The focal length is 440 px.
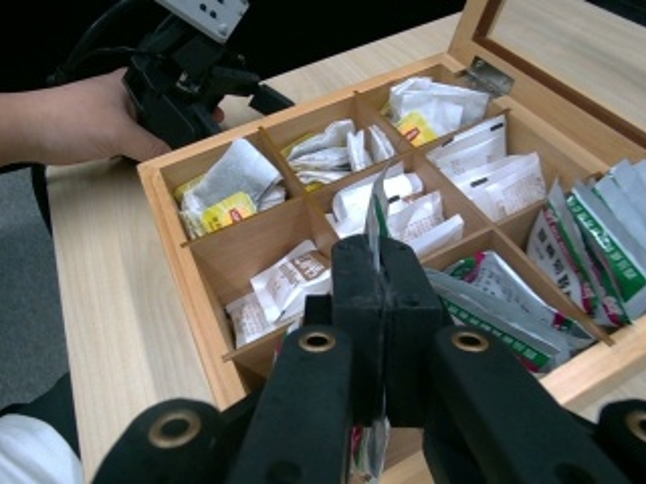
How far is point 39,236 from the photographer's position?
1.210 metres

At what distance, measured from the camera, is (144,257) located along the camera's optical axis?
0.322 metres

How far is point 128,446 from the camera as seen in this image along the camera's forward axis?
0.053m

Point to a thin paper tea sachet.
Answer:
(372, 216)

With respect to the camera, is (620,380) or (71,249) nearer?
(620,380)

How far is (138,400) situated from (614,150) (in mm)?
300

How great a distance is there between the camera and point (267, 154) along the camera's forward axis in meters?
0.285

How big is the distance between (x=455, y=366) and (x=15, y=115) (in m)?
0.345

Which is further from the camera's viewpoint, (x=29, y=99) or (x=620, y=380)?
(x=29, y=99)

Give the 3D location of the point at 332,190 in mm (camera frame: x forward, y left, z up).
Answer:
(247, -5, 29)

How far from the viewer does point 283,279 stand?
24.0 cm

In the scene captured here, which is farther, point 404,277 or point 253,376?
point 253,376

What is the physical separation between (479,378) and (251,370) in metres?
0.153

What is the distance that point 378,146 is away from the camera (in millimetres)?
274

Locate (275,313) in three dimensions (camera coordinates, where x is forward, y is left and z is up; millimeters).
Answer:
(218, 23, -35)

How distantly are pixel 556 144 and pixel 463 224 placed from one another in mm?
82

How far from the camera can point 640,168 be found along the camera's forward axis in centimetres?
21.1

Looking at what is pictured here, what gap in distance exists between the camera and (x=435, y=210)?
0.244 metres
